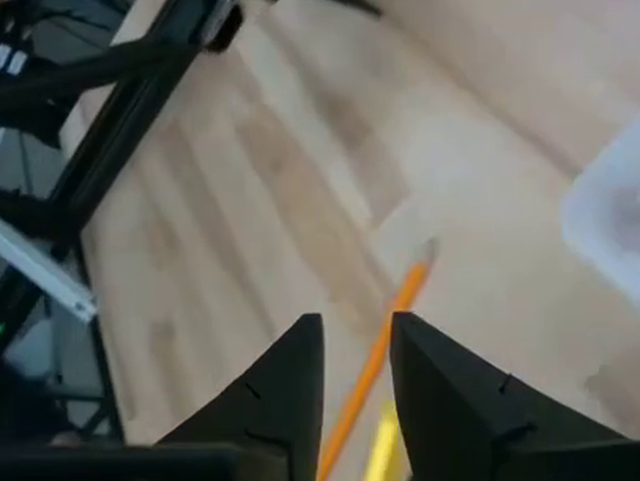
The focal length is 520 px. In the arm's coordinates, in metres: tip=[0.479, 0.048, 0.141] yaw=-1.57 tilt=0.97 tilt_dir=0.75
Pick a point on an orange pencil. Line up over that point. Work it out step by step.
Orange pencil: at (413, 281)
Spot straight below the gripper: (596, 372)
Gap right in the image: about -0.080 m
Gap up in the image: about 0.050 m
Image right, in the arm's axes = (cos(yaw), sin(yaw)) = (cos(-1.57), sin(-1.57)) = (0.001, -1.000)
Image up, in the arm's axes = (-sin(yaw), cos(yaw)) = (1.000, 0.001)
Move = gap right * image right + gap up * image up = -0.080 * (0.001, -1.000) + 0.050 * (1.000, 0.001) = (0.050, 0.080) m
Target = tip + move = (0.479, 0.048) + (0.050, 0.080) = (0.529, 0.128) m
Distance to move = sqrt(0.050^2 + 0.080^2) = 0.094 m
Lined up to begin with (within 0.02 m)? 0.094 >= 0.02, so no
